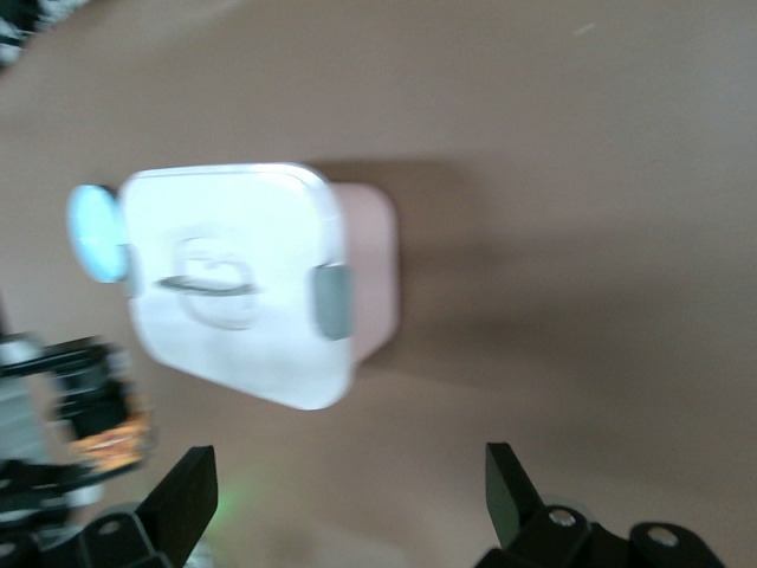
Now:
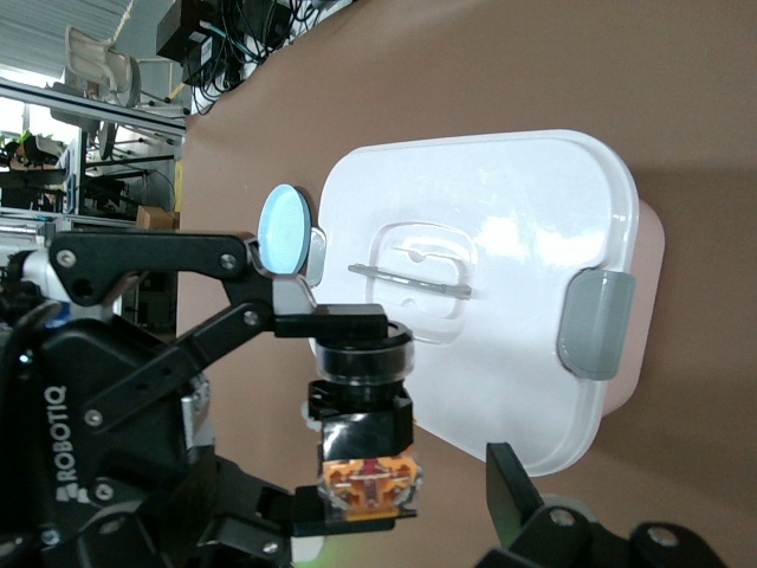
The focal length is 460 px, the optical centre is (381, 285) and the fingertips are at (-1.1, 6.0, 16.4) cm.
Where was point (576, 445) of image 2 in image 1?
[340, 382]
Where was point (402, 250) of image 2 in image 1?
[199, 259]
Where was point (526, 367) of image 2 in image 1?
[301, 338]
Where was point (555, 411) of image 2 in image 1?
[323, 364]
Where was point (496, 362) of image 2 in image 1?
[283, 337]
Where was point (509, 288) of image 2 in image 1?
[278, 283]
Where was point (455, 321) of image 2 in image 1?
[252, 310]
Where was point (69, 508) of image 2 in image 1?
out of view
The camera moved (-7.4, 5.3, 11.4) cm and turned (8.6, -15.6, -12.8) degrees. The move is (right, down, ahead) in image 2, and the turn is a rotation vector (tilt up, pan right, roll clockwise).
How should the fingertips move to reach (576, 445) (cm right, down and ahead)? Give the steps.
Match in image 1: (340, 382)
Lens distortion: small
Without the rotation = (340, 382) rotated by (-8.6, 15.6, 12.8) degrees = (437, 460)
Disparity in x = 437 - 576 = -139 px
Pixels from centre = 437 - 381 = 56 px
Depth = (focal length * move right - pixels from centre * move ahead) / disparity = (460 * (-7.4) - 56 * 11.4) / (-139) = (-3404 - 638.4) / (-139) = -4042.4 / (-139) = 29.1 cm
Right of the camera ~ 12.5 cm
Down from the camera ~ 10.2 cm
Offset = (right, down, depth) - fingertips = (12.5, 10.2, 29.1) - (-1.1, 6.0, 16.4) = (13.6, 4.2, 12.7) cm
Between the fingers? no
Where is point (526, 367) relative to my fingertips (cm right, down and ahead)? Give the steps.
Match in image 1: (301, 338)
Lens distortion: small
Without the rotation = (301, 338) rotated by (-8.6, 15.6, 12.8) degrees = (408, 403)
Disparity in x = 408 - 526 = -118 px
Pixels from centre = 408 - 381 = 27 px
Depth = (focal length * move right - pixels from centre * move ahead) / disparity = (460 * (-7.4) - 27 * 11.4) / (-118) = (-3404 - 307.8) / (-118) = -3711.8 / (-118) = 31.5 cm
Right of the camera = (x - centre x) * depth / focal length = (526 - 381) * 31.5 / 460 = 9.9 cm
Down from the camera = (y - centre y) * depth / focal length = (367 - 285) * 31.5 / 460 = 5.6 cm
Offset = (right, down, depth) - fingertips = (9.9, 5.6, 31.5) - (-1.1, 6.0, 16.4) = (11.0, -0.4, 15.1) cm
Between the fingers? no
